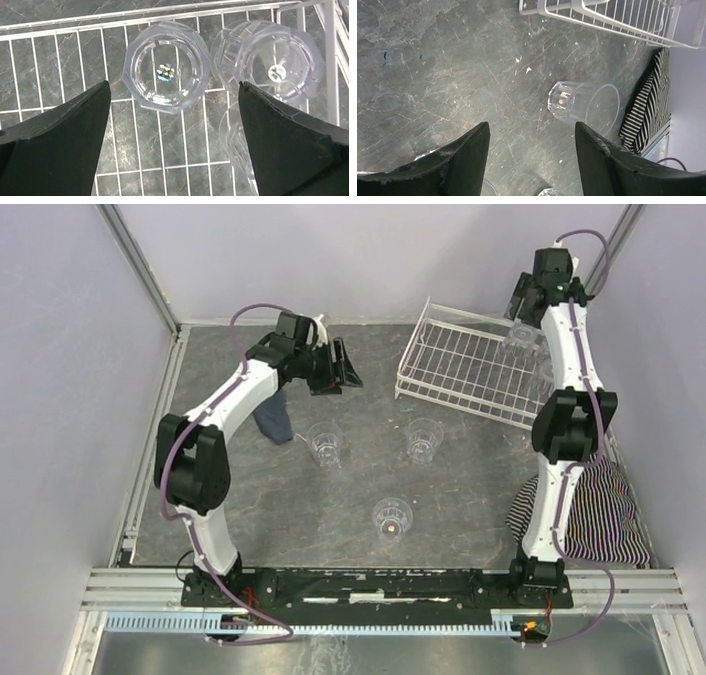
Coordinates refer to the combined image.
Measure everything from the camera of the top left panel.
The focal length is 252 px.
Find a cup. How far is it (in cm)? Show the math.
Pixel: (164, 73)
Edge pixels: (158, 110), (176, 22)
Size in pixels = √((176 − 158)² + (110 − 22)²) = 90 px
Real size ≈ 6.8 cm
Distance = focal length × real size / size in pixels = 252 × 6.8 / 90 = 19.0 cm
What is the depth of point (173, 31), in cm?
18.6
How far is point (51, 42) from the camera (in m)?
0.321
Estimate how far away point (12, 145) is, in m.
0.062
